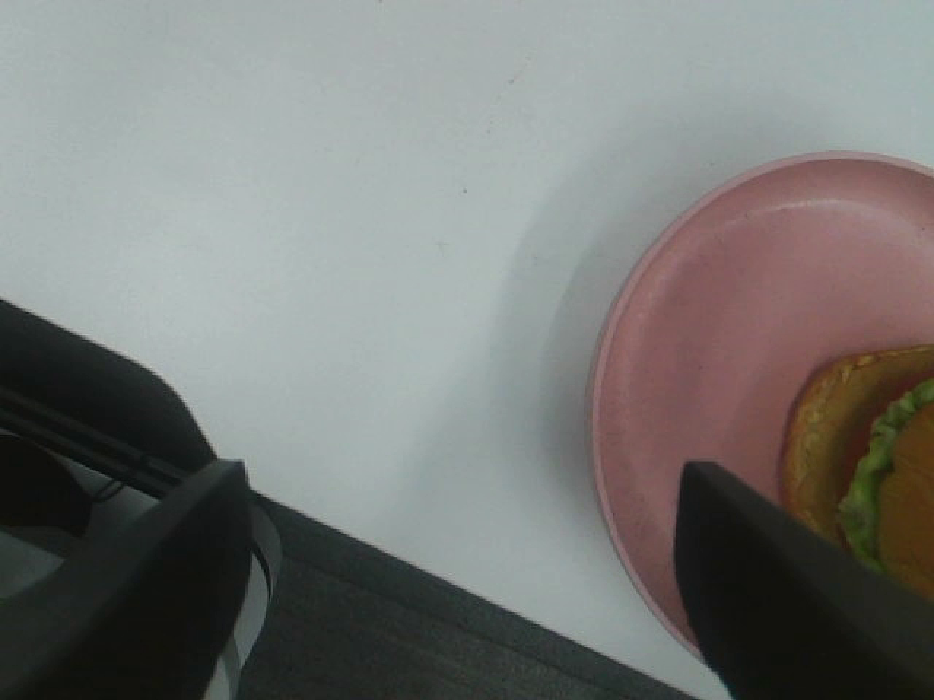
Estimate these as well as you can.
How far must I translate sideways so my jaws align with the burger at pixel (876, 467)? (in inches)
right by 5 inches
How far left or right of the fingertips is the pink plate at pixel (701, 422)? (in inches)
right by 4 inches
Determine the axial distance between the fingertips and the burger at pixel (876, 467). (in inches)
roughly 4 inches
